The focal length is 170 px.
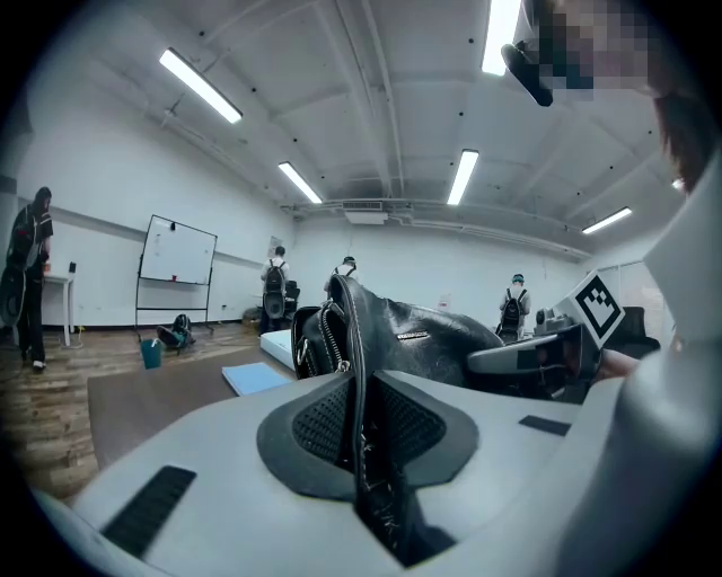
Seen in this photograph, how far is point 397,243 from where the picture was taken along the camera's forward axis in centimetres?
418.8

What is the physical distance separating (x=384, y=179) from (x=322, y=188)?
1570 millimetres

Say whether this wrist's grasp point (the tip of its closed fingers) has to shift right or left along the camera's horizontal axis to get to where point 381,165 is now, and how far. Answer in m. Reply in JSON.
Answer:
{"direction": "right", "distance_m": 0.334}

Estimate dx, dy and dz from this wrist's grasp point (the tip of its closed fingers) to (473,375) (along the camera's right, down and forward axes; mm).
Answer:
(114, 45, 48)

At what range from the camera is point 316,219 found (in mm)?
4832

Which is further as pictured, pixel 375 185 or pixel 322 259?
pixel 322 259

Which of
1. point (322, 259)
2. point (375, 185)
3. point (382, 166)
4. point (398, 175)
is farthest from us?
point (322, 259)

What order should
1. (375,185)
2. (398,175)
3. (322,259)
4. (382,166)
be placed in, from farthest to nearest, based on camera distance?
1. (322,259)
2. (375,185)
3. (398,175)
4. (382,166)

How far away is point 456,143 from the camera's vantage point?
84.04 inches

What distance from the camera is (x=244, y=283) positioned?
3.48 metres

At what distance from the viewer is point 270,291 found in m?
2.78

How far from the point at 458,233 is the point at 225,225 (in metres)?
5.25

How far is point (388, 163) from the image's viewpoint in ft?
9.34

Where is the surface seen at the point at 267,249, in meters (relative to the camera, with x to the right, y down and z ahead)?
(-2.448, -0.989, 4.015)

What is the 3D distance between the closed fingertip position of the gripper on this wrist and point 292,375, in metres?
0.53

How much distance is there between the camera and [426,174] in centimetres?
297.9

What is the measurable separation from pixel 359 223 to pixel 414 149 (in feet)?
7.40

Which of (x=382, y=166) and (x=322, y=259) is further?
(x=322, y=259)

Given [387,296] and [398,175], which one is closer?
[398,175]

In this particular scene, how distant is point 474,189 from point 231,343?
572.5 centimetres

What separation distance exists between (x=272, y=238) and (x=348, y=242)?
2.03 metres

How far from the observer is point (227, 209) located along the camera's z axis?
2715mm

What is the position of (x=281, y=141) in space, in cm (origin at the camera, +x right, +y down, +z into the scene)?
(-140.6, -253.9, 223.9)

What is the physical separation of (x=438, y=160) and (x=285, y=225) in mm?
4127

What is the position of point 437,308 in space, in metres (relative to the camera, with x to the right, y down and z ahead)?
(1.752, 0.484, 3.816)

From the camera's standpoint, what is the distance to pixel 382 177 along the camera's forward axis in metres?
2.99

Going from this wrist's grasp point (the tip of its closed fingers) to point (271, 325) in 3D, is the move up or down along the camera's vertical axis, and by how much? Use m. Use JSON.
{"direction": "down", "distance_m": 0.688}
